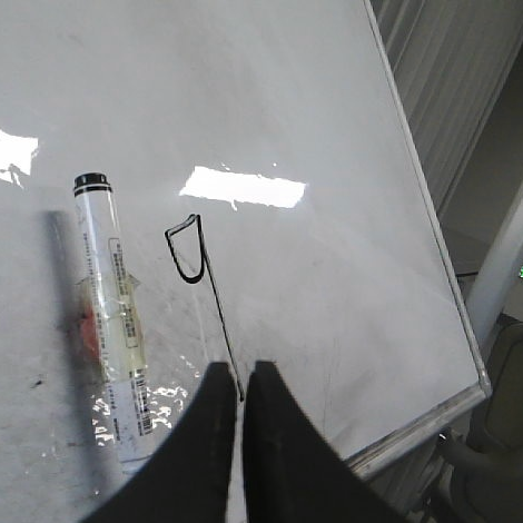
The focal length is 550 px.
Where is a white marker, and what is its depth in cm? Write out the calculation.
Pixel: (111, 288)
Endpoints: (94, 325), (138, 318)
Span in the image = √((138 − 94)² + (325 − 318)²) = 45 px
Real span ≈ 1.7 cm
Depth = focal length × real span ÷ span in the image = 550 × 1.7 ÷ 45 = 20.8 cm
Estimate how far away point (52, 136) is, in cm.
24.6
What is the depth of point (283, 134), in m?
0.428
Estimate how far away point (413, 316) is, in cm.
53.1
